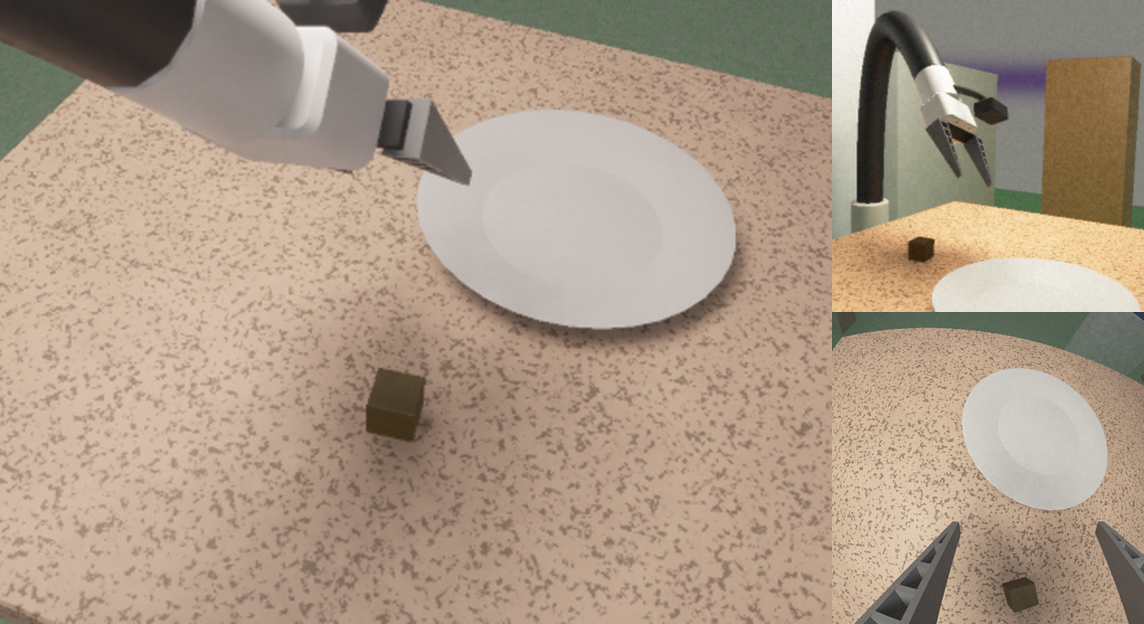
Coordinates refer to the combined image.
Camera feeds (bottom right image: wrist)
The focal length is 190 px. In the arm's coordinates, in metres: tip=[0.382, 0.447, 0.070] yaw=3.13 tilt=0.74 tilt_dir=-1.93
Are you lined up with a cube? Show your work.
Cube: pixel (1020, 594)
Where the gripper would land if it went straight down: (988, 529)
Error right in the image ≈ 0.033 m
Error up in the image ≈ -0.076 m
Image right, in the arm's axes = (cos(yaw), sin(yaw)) = (cos(3.13), sin(3.13)) = (-1.000, 0.012)
Image up, in the arm's axes = (-sin(yaw), cos(yaw)) = (-0.012, -1.000)
Move = error right * image right + error up * image up = 0.033 * (-1.000, 0.012) + (-0.076) * (-0.012, -1.000) = (-0.032, 0.076) m
New position = tip + move = (0.382, 0.447) + (-0.032, 0.076) = (0.350, 0.523) m
Distance to move = sqrt((-0.032)^2 + 0.076^2) = 0.082 m
Lined up (within 0.02 m)? 0.082 >= 0.02, so no
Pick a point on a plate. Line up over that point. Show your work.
Plate: pixel (1035, 439)
Where the gripper would land if it went straight down: (988, 529)
Error right in the image ≈ 0.063 m
Error up in the image ≈ 0.132 m
Image right, in the arm's axes = (cos(yaw), sin(yaw)) = (cos(3.13), sin(3.13)) = (-1.000, 0.012)
Image up, in the arm's axes = (-sin(yaw), cos(yaw)) = (-0.012, -1.000)
Move = error right * image right + error up * image up = 0.063 * (-1.000, 0.012) + 0.132 * (-0.012, -1.000) = (-0.065, -0.131) m
New position = tip + move = (0.382, 0.447) + (-0.065, -0.131) = (0.317, 0.316) m
Distance to move = sqrt((-0.065)^2 + (-0.131)^2) = 0.146 m
Lined up before the move (within 0.02 m)? 0.146 >= 0.02, so no
